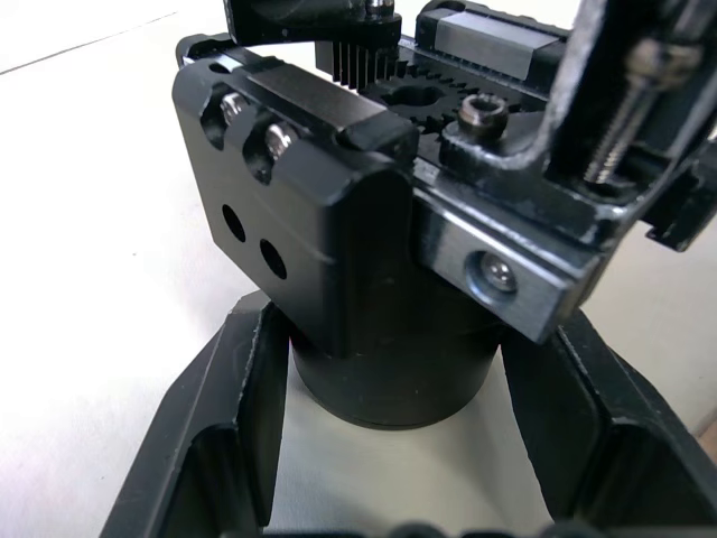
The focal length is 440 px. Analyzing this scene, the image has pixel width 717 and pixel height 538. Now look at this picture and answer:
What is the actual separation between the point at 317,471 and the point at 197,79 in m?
0.073

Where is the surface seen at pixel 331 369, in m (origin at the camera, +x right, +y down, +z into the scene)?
(-0.005, 0.019, 0.079)

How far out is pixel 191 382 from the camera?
63mm

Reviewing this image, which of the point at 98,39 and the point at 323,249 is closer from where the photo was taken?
the point at 323,249

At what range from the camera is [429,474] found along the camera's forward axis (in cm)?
8.7

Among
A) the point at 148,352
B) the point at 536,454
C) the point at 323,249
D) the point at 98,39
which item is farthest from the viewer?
the point at 98,39

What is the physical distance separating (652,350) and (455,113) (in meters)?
0.081

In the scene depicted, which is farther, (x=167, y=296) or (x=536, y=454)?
(x=167, y=296)

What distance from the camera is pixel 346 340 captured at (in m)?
0.061

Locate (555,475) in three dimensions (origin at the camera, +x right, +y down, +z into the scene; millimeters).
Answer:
(31, 33, 69)

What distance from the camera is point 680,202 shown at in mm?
61

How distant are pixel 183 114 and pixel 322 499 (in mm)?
72

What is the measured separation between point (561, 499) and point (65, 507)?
8.8 centimetres

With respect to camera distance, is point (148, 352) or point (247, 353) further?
point (148, 352)

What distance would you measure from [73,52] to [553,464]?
0.270m

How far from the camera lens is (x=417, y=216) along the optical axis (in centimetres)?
5.6

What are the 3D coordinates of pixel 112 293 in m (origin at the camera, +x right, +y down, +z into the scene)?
(-0.065, 0.007, 0.115)

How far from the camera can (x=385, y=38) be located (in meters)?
0.077

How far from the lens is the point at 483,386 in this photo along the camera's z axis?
100 mm

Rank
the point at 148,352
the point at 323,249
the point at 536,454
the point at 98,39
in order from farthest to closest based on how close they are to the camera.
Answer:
the point at 98,39 → the point at 148,352 → the point at 536,454 → the point at 323,249

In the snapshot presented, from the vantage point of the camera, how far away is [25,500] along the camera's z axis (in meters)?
0.082

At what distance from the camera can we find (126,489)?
0.176ft
